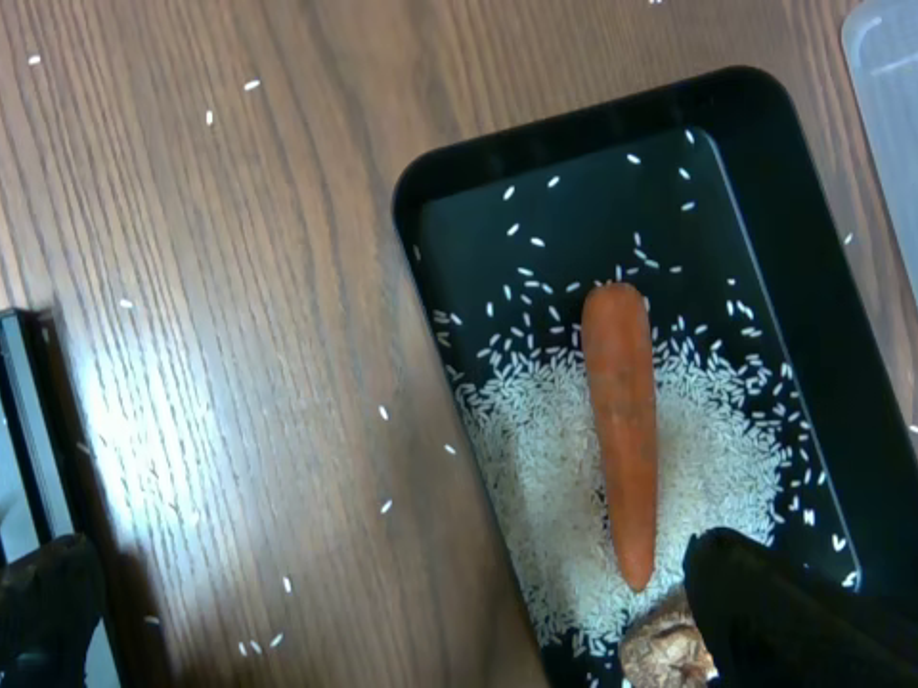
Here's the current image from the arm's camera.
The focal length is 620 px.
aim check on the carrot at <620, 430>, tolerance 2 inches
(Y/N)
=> N.
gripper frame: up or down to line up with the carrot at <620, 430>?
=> Down.
